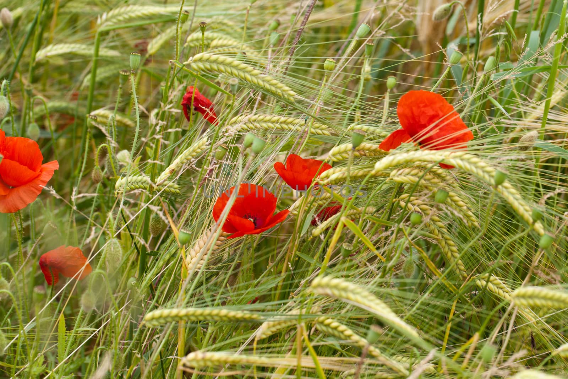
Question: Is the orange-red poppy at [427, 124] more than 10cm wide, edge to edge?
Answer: no

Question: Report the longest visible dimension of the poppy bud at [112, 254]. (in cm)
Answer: 2.5cm

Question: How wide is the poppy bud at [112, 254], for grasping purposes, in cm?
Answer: 1.4cm

